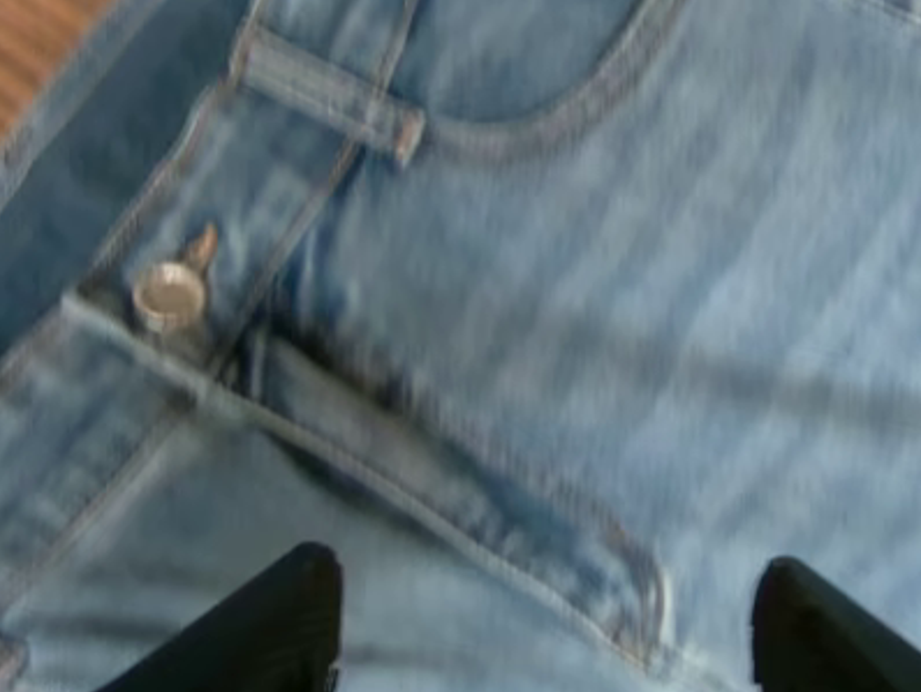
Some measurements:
Q1. Fingertips: closer than 6 centimeters to the jeans at (702, 281)?
A1. no

